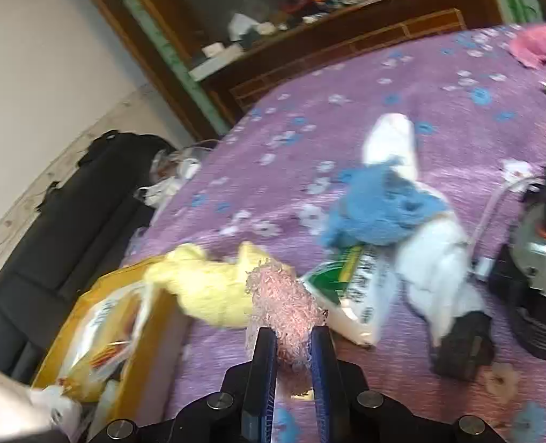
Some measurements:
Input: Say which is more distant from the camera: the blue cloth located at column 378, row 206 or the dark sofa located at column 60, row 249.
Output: The dark sofa.
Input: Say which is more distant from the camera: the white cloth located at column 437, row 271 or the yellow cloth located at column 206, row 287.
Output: The yellow cloth.
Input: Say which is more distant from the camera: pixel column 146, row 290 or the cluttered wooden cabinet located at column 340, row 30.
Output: The cluttered wooden cabinet located at column 340, row 30.
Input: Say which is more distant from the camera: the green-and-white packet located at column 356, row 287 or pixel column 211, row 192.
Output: Pixel column 211, row 192.
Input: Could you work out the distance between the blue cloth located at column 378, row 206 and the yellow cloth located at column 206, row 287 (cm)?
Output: 12.5 cm.
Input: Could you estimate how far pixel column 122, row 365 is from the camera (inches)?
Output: 7.5 in.
